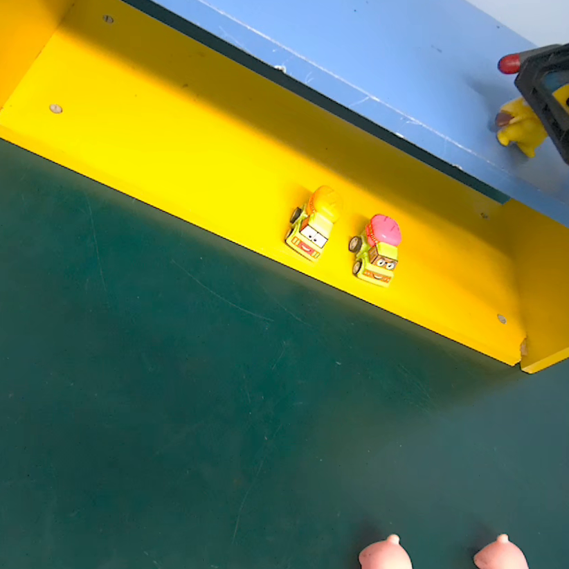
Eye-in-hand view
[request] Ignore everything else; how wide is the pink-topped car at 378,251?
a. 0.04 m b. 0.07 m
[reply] a
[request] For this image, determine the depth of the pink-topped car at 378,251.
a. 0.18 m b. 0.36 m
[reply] b
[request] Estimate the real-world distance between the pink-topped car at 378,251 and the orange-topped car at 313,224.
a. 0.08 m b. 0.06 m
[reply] b
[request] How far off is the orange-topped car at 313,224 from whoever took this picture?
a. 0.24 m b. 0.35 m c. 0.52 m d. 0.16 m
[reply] b
